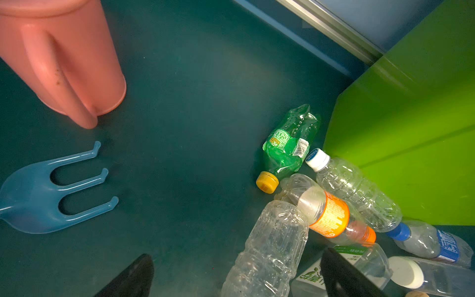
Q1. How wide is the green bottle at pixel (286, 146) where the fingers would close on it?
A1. Just about 64 millimeters.

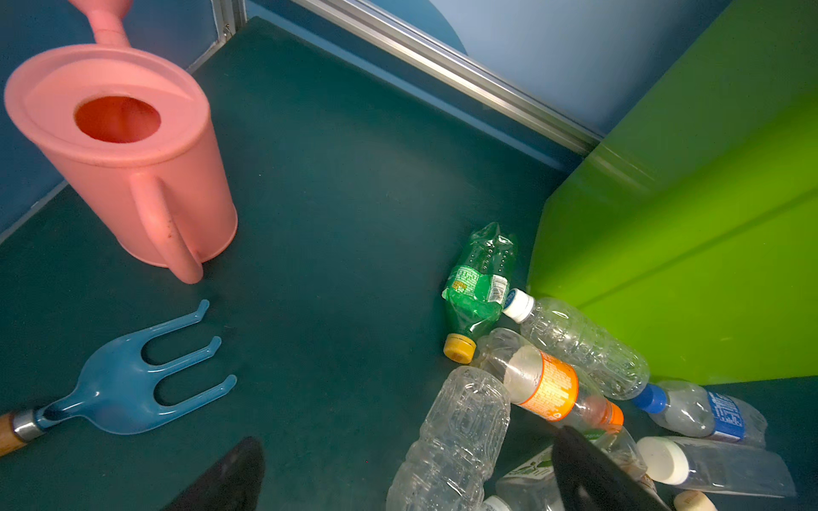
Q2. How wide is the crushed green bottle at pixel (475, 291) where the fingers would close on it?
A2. Just about 63 millimeters.

